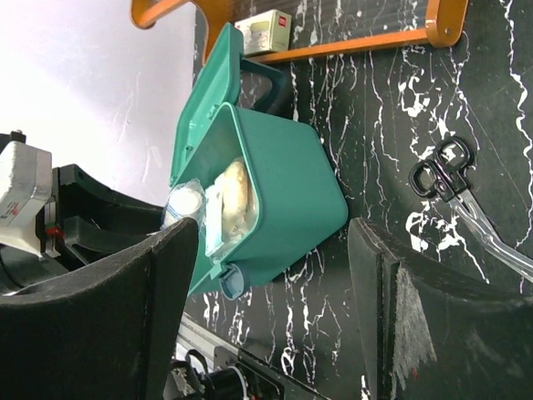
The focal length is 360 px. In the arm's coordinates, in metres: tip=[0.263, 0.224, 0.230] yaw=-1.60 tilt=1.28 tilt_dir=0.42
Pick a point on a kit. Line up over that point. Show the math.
Kit: at (282, 190)
Going straight down, the gripper lands at: (505, 230)
Gap right in the image ≈ -0.160 m
Gap up in the image ≈ 0.041 m
Image right, in the arm's axes = (cos(yaw), sin(yaw)) = (cos(-1.60), sin(-1.60)) = (-0.029, -1.000)
Image up, in the arm's axes = (-sin(yaw), cos(yaw)) = (1.000, -0.029)
Move = gap right · image right + gap up · image up = -0.160 · (-0.029, -1.000) + 0.041 · (1.000, -0.029) = (0.046, 0.159) m
New position = tip + move = (0.263, 0.224) + (0.046, 0.159) = (0.309, 0.383) m
Length of the move = √(0.046² + 0.159²) = 0.166 m
Lined up before moving (within 0.02 m)? 0.166 ≥ 0.02, so no
